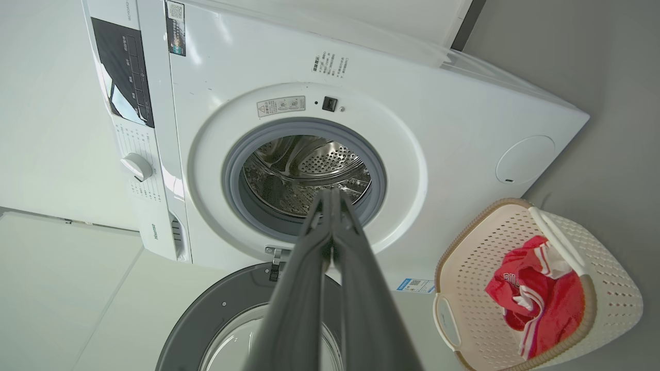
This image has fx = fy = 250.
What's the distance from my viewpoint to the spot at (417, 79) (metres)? Roughly 0.387 metres
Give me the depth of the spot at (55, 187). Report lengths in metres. Roughly 1.329 metres
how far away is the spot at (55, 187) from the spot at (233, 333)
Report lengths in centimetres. Roughly 153.0 centimetres
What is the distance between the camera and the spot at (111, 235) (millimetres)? Roughly 1496 millimetres
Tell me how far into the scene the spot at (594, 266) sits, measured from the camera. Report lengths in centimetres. Roughly 31.8 centimetres
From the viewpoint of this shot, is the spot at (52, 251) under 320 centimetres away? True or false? True
